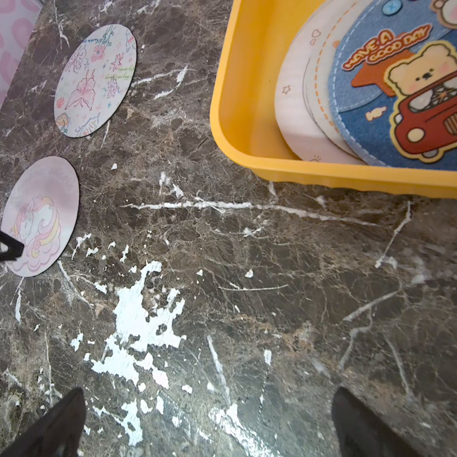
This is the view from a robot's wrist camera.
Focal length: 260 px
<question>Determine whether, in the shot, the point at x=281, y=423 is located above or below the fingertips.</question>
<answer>The point at x=281, y=423 appears below the fingertips in the shot.</answer>
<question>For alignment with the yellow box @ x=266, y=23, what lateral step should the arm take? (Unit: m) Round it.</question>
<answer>Looks like 0.05 m to the right.</answer>
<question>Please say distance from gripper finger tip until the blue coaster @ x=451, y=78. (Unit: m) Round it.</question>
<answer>Around 0.25 m to the blue coaster.</answer>
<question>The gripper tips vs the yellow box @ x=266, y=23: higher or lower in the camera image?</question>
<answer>In the camera image, the gripper tips appear lower than the yellow box @ x=266, y=23.</answer>
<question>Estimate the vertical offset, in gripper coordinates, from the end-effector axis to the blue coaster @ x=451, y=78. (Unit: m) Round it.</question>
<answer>It's 0.10 m up.</answer>
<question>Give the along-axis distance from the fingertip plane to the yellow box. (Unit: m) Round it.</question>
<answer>Looks like 0.26 m.</answer>
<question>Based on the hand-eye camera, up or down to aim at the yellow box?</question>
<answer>Up, in the camera frame.</answer>
